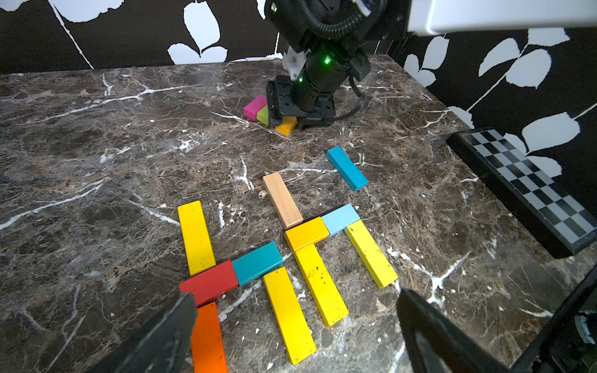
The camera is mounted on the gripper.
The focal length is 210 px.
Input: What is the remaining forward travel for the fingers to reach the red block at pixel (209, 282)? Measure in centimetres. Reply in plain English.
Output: The red block at pixel (209, 282) is 10.5 centimeters ahead.
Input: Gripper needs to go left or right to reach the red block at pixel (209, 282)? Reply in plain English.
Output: Should be left.
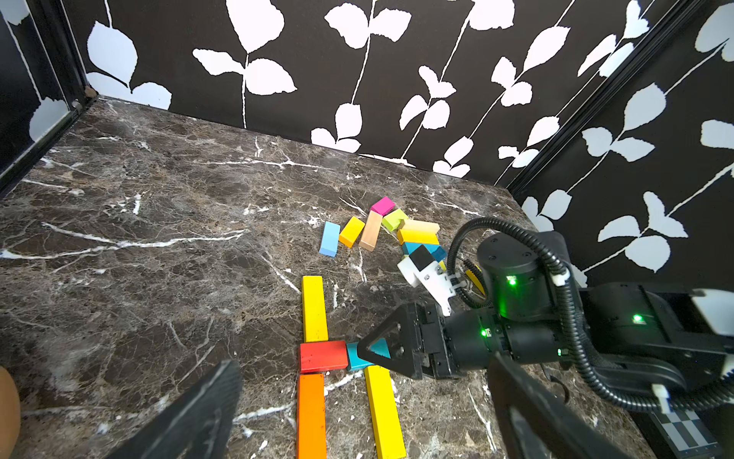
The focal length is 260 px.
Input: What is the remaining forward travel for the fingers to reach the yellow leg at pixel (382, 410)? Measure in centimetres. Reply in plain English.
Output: The yellow leg at pixel (382, 410) is 11.8 centimeters ahead.
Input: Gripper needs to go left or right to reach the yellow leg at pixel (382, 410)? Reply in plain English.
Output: Should be right.
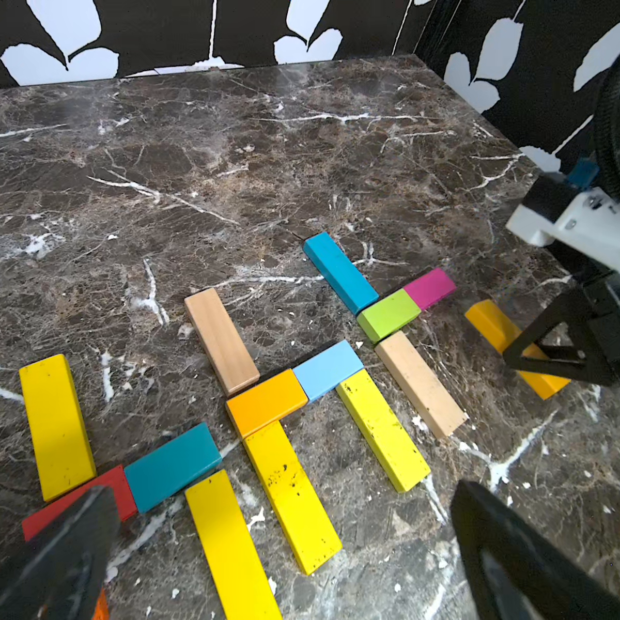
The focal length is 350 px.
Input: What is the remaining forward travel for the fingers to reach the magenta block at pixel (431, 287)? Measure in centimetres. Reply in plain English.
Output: The magenta block at pixel (431, 287) is 27.3 centimeters ahead.
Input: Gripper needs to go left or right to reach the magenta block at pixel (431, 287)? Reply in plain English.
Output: Should be right.
